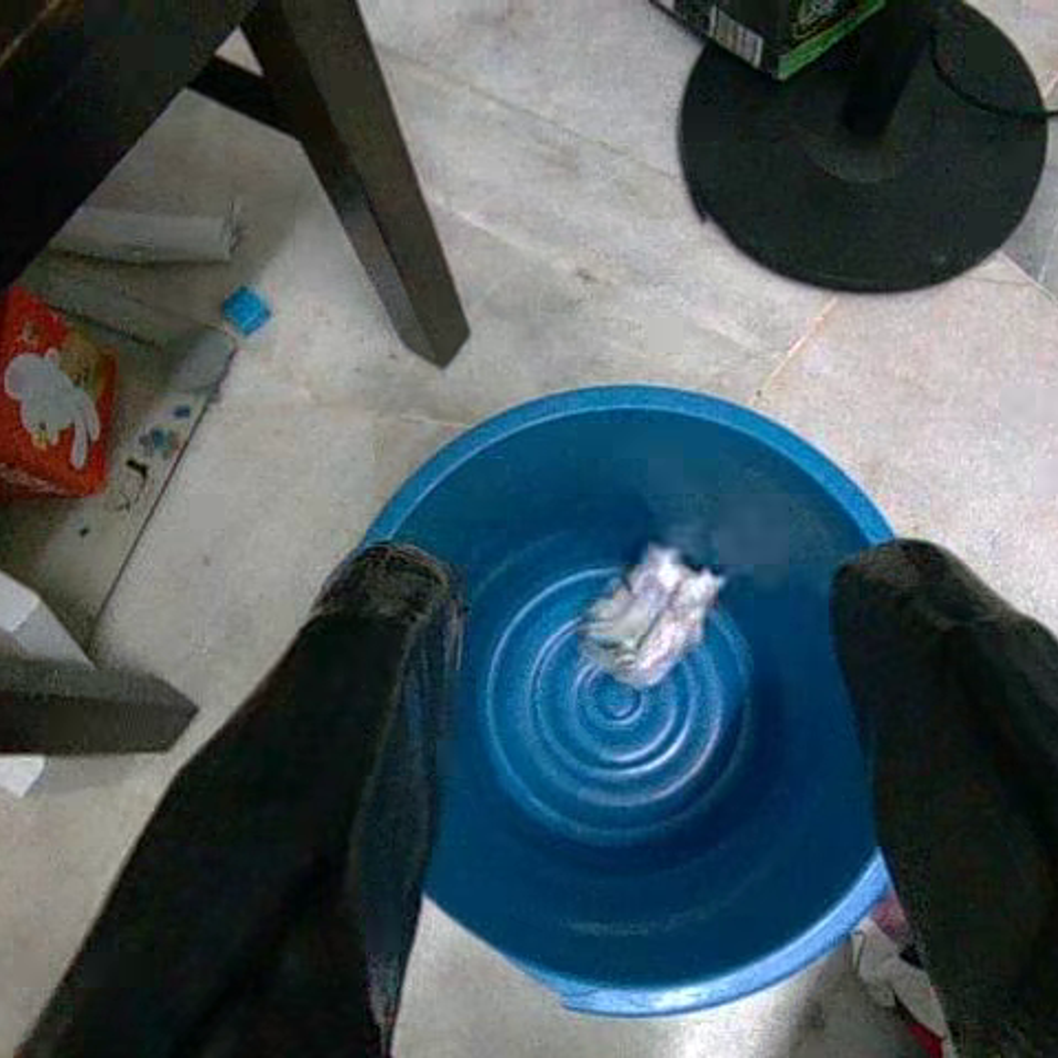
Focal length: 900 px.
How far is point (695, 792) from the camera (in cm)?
60.9
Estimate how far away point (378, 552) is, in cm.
8.9
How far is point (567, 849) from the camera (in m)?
0.575
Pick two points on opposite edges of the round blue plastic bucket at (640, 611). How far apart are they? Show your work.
True size ≈ 26.7 cm
Edges: (601, 388), (710, 1009)
Size in the image = √((710 − 601)² + (1009 − 388)²) = 630 px
